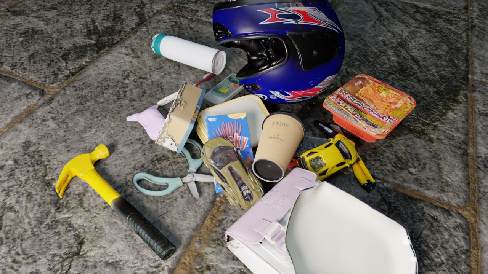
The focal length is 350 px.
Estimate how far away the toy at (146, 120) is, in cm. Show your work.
Edges: (126, 117), (156, 139)
Real span across the view ≈ 8.5 cm
Span in the image = √((156 − 126)² + (139 − 117)²) = 37 px
Depth = focal length × real span ÷ span in the image = 350 × 8.5 ÷ 37 = 80.4 cm
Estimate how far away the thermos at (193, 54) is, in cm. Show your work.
Edges: (151, 42), (225, 64)
Real span across the view ≈ 21.7 cm
Span in the image = √((225 − 151)² + (64 − 42)²) = 77 px
Depth = focal length × real span ÷ span in the image = 350 × 21.7 ÷ 77 = 98.6 cm
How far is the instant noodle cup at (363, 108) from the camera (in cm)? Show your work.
Edges: (338, 88), (398, 124)
Real span across the view ≈ 16.6 cm
Span in the image = √((398 − 338)² + (124 − 88)²) = 70 px
Depth = focal length × real span ÷ span in the image = 350 × 16.6 ÷ 70 = 83.0 cm
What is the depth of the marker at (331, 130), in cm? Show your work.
Edges: (313, 122), (346, 137)
Real span across the view ≈ 8.4 cm
Span in the image = √((346 − 313)² + (137 − 122)²) = 36 px
Depth = focal length × real span ÷ span in the image = 350 × 8.4 ÷ 36 = 81.7 cm
